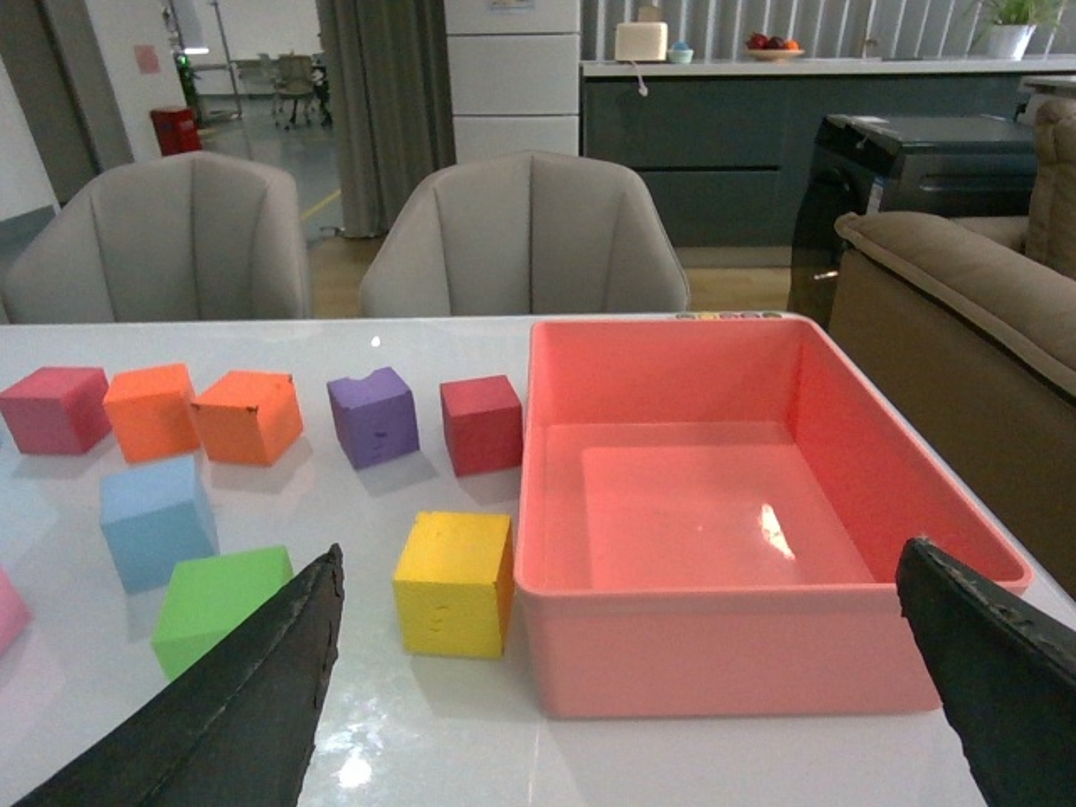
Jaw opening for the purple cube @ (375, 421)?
2.8 inches
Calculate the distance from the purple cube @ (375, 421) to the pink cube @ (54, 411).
11.4 inches
